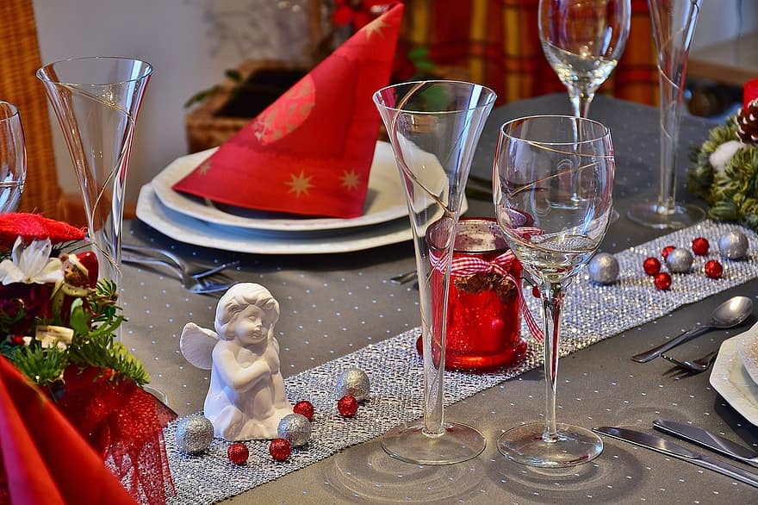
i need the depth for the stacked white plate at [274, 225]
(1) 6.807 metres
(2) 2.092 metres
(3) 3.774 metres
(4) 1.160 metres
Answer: (4) 1.160 metres
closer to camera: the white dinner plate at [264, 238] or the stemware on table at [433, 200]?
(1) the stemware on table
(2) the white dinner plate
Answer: (1) the stemware on table
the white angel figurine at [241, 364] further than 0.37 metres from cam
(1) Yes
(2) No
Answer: (1) Yes
